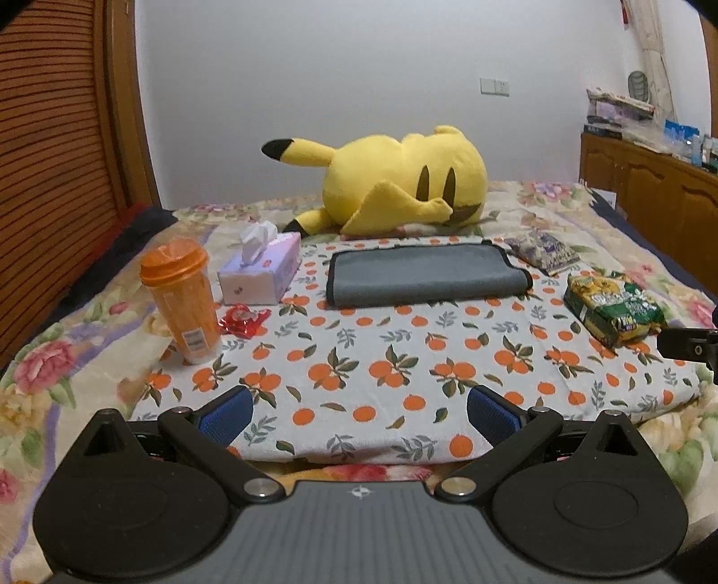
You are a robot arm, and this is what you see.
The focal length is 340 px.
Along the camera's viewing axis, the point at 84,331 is forty-two centimetres out.
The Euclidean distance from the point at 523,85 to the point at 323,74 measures one hundred twelve centimetres.
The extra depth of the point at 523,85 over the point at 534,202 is forty-seven centimetres.
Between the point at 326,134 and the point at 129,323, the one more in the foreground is the point at 129,323.
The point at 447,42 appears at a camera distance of one hundred thirty-one centimetres.
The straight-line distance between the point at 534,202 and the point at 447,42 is one hundred fifteen centimetres.
